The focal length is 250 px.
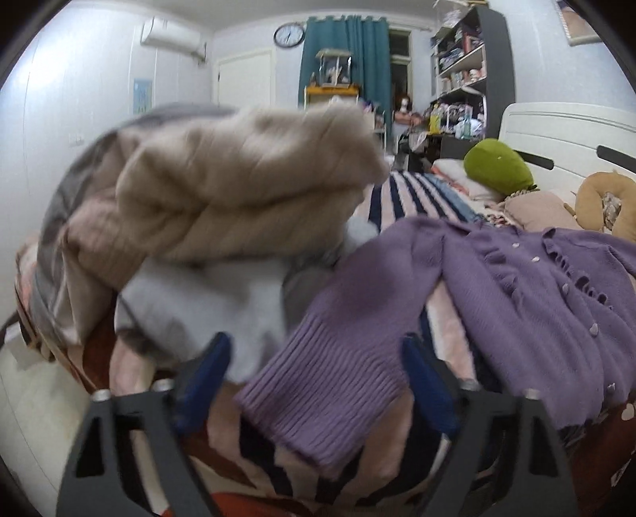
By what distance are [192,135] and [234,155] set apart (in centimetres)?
4.0

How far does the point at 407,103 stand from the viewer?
244.7cm

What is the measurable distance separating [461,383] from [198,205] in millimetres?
195

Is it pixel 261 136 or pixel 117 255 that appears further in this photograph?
pixel 117 255

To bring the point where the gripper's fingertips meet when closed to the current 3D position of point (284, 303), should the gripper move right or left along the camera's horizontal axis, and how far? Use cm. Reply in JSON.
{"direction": "left", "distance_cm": 2.3}

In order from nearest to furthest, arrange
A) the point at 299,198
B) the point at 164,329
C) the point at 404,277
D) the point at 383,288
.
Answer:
the point at 164,329 < the point at 299,198 < the point at 383,288 < the point at 404,277

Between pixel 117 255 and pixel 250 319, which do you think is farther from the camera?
pixel 117 255

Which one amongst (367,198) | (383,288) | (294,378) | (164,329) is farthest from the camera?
(367,198)

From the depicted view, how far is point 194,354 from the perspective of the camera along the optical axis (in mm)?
140

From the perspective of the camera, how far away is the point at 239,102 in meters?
2.766

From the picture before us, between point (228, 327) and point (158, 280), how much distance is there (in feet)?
0.244

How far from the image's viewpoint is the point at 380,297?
191 mm

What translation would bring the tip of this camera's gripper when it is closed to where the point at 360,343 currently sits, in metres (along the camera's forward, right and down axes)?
(0.018, 0.028, 0.013)

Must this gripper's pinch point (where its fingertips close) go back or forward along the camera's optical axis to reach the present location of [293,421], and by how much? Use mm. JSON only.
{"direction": "back", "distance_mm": 23}

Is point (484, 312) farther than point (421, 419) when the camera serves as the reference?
Yes

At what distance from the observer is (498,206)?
0.716 m

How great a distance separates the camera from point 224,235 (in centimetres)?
17.9

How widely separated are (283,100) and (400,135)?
162.3 centimetres

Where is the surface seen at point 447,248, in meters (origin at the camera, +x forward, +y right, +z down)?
(0.344, 0.207, -0.031)

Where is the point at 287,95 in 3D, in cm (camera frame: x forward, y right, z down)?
(265.1, -38.3, -231.1)

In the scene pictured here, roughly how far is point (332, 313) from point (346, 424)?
71 millimetres

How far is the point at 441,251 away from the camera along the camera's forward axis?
1.133ft

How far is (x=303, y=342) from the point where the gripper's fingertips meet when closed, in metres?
0.011

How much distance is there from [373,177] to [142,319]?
8.17 inches

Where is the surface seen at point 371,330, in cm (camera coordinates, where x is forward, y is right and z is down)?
(16.0, 3.7, 4.2)

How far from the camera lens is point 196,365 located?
7.6cm

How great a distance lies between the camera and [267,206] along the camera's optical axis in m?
0.178
